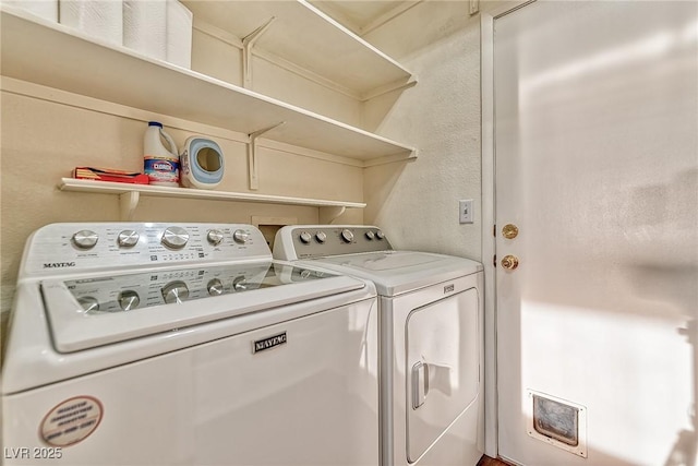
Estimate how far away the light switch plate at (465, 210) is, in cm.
168.7
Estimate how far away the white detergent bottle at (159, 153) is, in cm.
121.8
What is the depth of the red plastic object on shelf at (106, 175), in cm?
108.4
